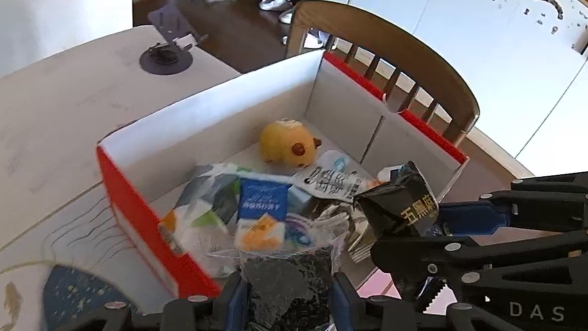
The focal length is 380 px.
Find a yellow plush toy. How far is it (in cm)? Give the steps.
Location: (285, 141)
Edge pixels: (286, 164), (293, 120)
Size in pixels = √((293 − 286)² + (164 − 120)²) = 45 px
Real size ≈ 4.6 cm
Distance from the camera = focal length × real size / size in pixels = 380 × 4.6 / 45 = 38.8 cm
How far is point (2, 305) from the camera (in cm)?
26.1
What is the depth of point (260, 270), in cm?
14.4
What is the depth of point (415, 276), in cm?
16.3
